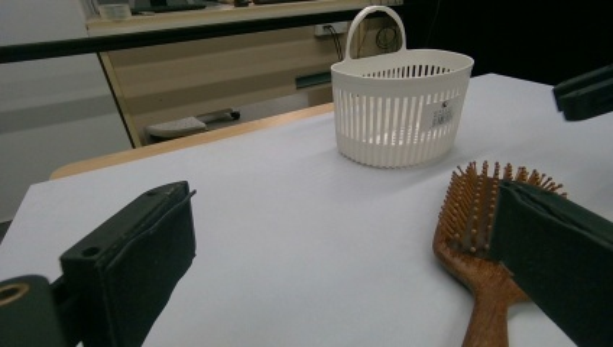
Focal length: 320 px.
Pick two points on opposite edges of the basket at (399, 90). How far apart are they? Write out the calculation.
True span ≈ 14.3 cm
Edges: (331, 74), (462, 106)
Span in pixels = sqrt((462 - 331)^2 + (106 - 74)^2) = 135 px
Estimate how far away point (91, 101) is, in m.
1.193
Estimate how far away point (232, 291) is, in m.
0.219
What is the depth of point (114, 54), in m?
1.180
